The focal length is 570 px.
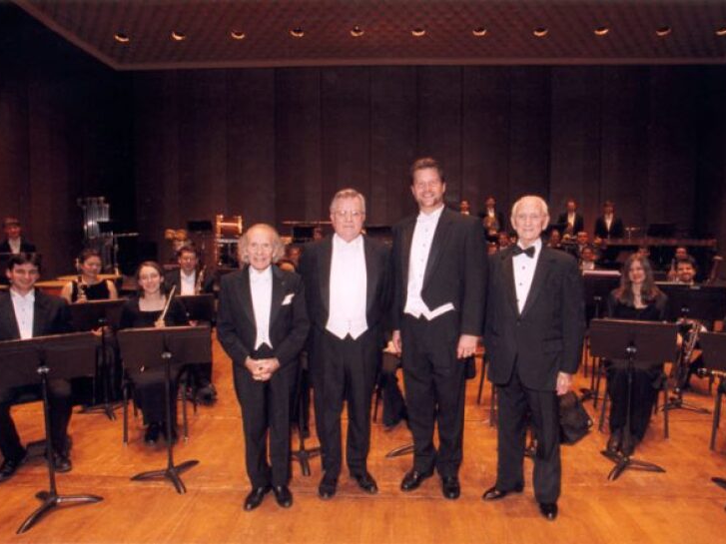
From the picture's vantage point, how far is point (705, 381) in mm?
5815

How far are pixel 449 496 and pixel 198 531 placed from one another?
1.38 m

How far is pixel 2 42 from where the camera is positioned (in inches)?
372

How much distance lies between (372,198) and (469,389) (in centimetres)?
927

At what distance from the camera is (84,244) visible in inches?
477

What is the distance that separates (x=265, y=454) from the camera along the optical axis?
322 centimetres

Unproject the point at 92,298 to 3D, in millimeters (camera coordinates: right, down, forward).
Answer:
(-2579, 257, 5509)

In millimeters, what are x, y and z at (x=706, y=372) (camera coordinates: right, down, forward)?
(2293, 673, 3755)

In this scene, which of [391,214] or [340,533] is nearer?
[340,533]

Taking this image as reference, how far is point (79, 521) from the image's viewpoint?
3.09 metres

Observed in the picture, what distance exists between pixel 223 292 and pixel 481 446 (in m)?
2.20

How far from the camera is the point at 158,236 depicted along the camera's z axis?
48.4ft

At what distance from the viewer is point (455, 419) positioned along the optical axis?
128 inches

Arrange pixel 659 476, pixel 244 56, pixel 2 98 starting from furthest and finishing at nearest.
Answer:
1. pixel 244 56
2. pixel 2 98
3. pixel 659 476

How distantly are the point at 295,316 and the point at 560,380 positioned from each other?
4.79 feet

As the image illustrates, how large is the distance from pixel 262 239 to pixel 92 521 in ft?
5.76

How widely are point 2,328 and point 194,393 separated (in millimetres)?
1645

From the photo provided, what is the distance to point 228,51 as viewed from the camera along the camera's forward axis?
42.5ft

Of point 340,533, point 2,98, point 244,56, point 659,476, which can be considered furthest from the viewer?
point 244,56

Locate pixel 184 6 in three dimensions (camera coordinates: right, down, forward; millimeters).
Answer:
(-3217, -4788, 10369)

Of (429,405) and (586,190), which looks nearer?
(429,405)

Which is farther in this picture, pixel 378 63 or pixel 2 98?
pixel 378 63

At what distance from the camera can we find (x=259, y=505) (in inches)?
126
